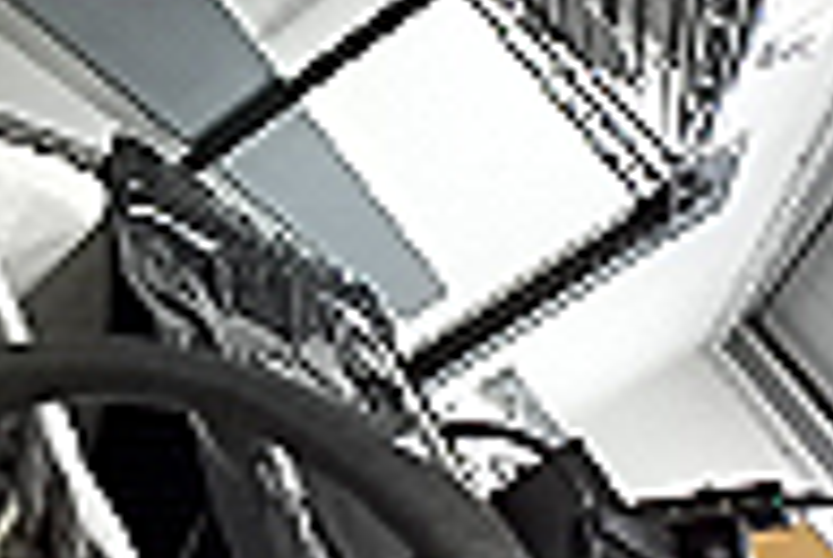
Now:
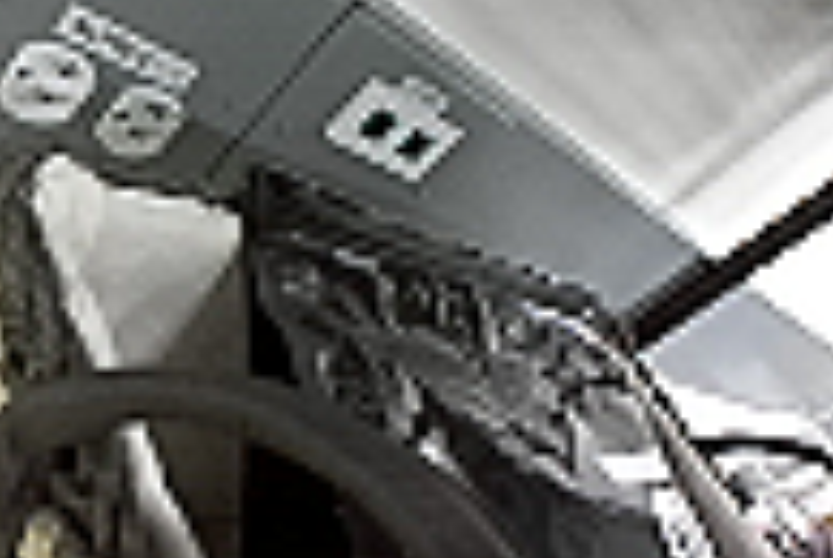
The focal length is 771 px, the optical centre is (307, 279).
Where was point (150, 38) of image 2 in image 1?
out of view
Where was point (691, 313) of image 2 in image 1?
[267, 119]
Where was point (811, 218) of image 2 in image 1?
[347, 51]
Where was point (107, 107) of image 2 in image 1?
out of view
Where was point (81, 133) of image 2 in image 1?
out of view
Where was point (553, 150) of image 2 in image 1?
out of view
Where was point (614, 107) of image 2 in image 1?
out of view
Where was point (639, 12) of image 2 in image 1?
out of view
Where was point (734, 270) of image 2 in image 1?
[297, 86]
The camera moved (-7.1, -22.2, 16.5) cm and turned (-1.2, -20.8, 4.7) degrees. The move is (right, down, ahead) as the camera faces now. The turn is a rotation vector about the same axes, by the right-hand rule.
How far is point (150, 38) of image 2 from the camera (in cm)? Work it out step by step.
Same point in image 1: out of view, so can't triangulate
Estimated depth ~ 28.3 cm
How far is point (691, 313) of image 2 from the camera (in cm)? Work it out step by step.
Same point in image 1: (267, 119)
Lens distortion: small
Corrected for the turn = (267, 119) rotated by (1.2, 20.8, -4.7) degrees = (540, 86)
Parallax in y = 86 - 313 = -227 px
Pixels from centre = 86 - 279 = -193 px
Depth = (focal length * move down - pixels from centre * move ahead) / parallax = (771 * (-22.2) - (-193) * 16.5) / (-227) = (-17116.2 - (-3184.5)) / (-227) = -13931.7 / (-227) = 61.4 cm
